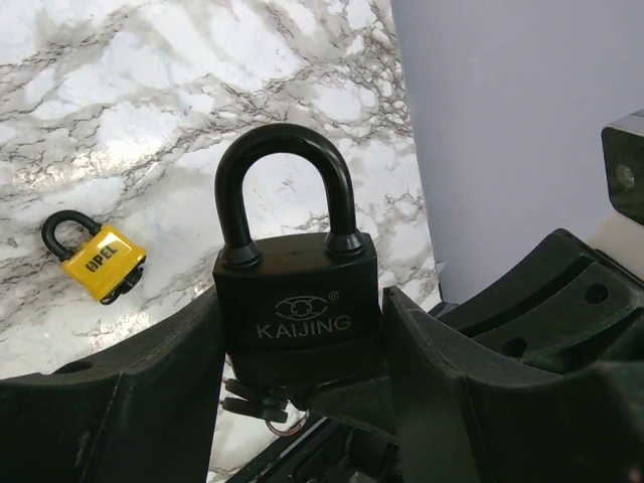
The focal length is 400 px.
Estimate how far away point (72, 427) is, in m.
0.057
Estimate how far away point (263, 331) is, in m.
0.128
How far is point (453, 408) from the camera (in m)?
0.071
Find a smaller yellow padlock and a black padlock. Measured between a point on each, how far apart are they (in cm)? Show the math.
Smaller yellow padlock: pixel (106, 266), depth ~ 27.8 cm
Black padlock: pixel (298, 294), depth ~ 12.2 cm
Gap across the image ~ 14.7 cm
Depth gap = 27.8 - 12.2 = 15.6 cm
Distance = sqrt(gap across the image**2 + depth gap**2) = sqrt(14.7**2 + 15.6**2) = 21.4 cm
